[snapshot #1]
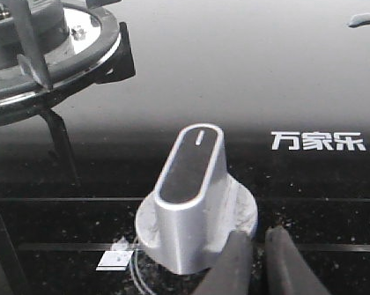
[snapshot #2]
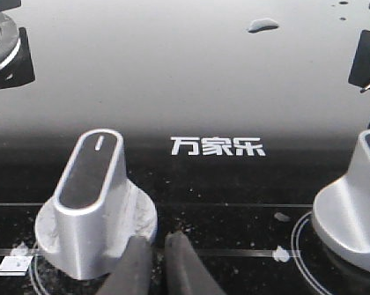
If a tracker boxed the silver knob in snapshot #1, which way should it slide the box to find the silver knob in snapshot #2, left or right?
left
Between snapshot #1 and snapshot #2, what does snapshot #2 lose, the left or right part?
left
